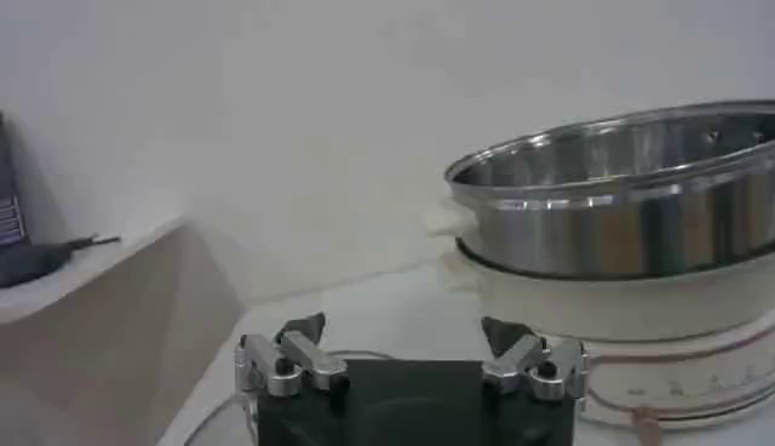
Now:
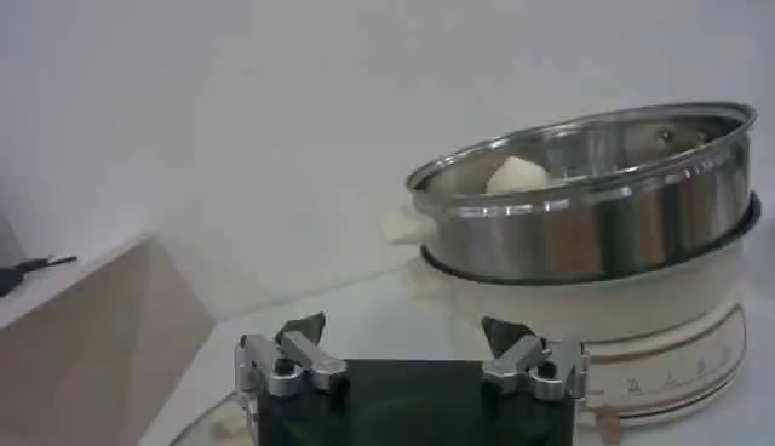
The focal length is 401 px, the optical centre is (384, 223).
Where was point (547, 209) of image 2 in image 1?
[590, 204]
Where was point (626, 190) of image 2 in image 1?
[675, 188]
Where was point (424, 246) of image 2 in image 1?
[459, 238]
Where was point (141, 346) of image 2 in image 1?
[178, 327]
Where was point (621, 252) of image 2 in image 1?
[667, 252]
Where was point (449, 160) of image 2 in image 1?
[488, 154]
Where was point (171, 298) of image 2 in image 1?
[207, 283]
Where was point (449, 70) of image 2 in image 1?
[487, 65]
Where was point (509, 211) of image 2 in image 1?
[550, 205]
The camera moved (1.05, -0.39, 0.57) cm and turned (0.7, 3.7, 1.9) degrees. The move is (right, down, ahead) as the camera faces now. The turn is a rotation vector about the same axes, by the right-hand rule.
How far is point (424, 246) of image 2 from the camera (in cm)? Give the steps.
Match in image 1: (459, 238)
Lens distortion: small
With the camera's turn undone = (459, 238) rotated by (-0.7, -3.7, -1.9) degrees = (433, 241)
Shift in x = 433 − 424 = 9 px, too small to triangulate
Estimated depth ≈ 40.3 cm
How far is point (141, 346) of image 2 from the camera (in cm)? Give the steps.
Match in image 1: (178, 327)
Lens distortion: small
With the camera's turn undone = (178, 327) rotated by (-0.7, -3.7, -1.9) degrees = (147, 344)
Shift in x = 147 − 141 = 6 px, too small to triangulate
Estimated depth ≈ 78.5 cm
